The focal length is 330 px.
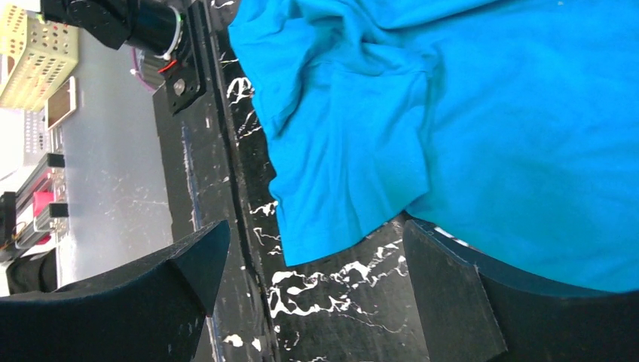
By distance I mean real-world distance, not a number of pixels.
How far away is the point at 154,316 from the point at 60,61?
77.4cm

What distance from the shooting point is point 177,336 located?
0.095 meters

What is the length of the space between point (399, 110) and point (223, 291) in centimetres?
26.4

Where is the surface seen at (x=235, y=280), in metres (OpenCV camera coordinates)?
(-0.088, 0.099, 0.338)

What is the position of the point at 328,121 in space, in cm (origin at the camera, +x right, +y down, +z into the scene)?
(0.7, -5.2, 26.8)

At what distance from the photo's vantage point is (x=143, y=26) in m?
0.367

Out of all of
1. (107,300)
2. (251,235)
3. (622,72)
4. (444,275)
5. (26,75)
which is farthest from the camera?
(26,75)

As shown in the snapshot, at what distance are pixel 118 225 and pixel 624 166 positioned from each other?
22.96 inches

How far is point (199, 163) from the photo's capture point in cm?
38.5

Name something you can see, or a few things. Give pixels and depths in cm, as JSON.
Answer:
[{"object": "cloth", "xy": [452, 113], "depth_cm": 20.9}]

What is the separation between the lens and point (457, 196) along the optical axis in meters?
0.205

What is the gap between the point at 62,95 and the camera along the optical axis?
0.679 metres

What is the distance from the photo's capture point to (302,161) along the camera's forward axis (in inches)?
11.05

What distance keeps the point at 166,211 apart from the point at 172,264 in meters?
0.363

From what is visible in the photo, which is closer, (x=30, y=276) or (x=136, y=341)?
(x=136, y=341)

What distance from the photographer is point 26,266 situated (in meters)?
0.803

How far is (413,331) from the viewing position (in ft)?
0.725

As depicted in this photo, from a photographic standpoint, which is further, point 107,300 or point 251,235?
point 251,235
